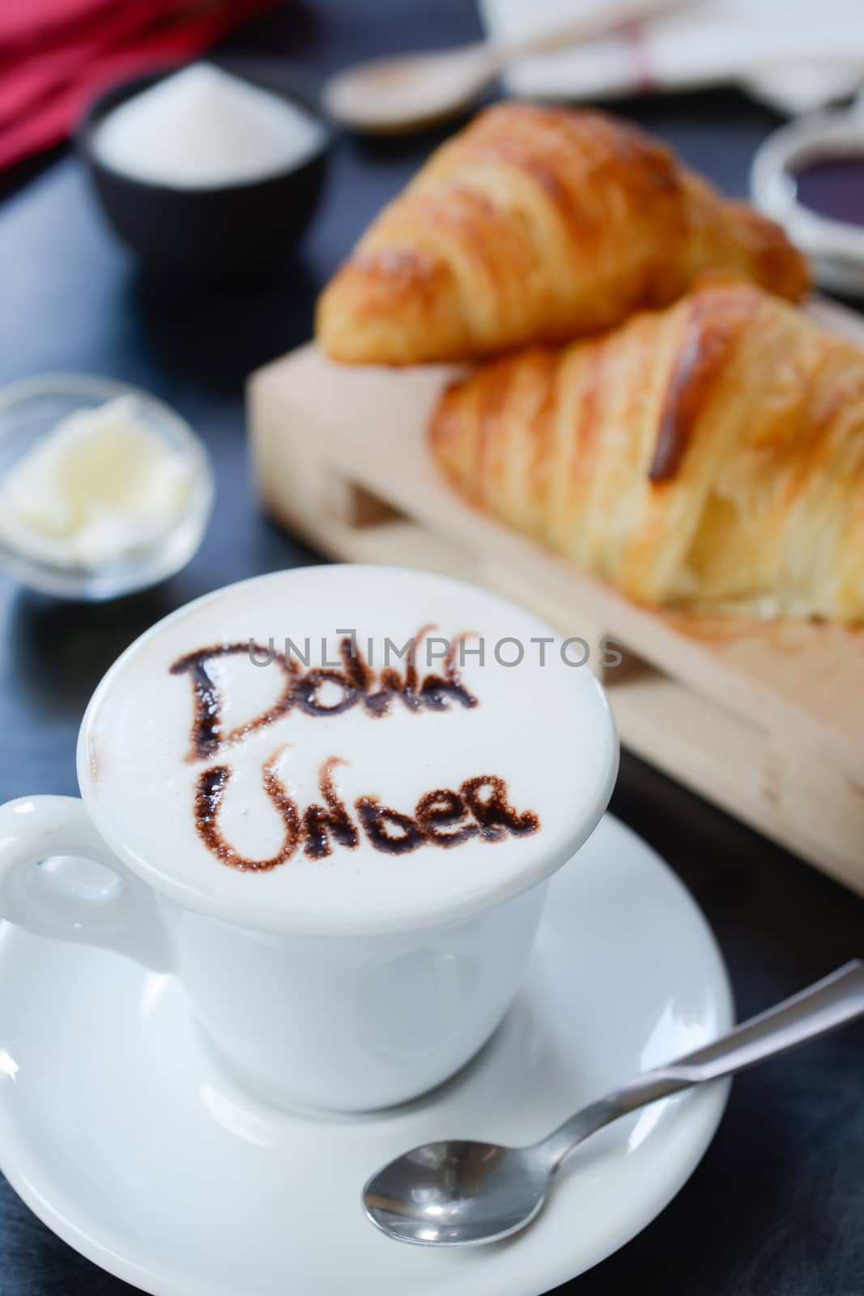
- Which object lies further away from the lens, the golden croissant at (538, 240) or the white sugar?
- The white sugar, I'd say.
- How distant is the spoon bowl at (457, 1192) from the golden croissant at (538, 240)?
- Around 0.259 m.
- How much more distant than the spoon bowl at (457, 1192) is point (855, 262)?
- Around 0.290 m, I think.
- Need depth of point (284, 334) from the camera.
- 0.701 m or so.
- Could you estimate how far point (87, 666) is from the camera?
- About 0.556 m.
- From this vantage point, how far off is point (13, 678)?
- Roughly 0.552 m from the viewpoint.
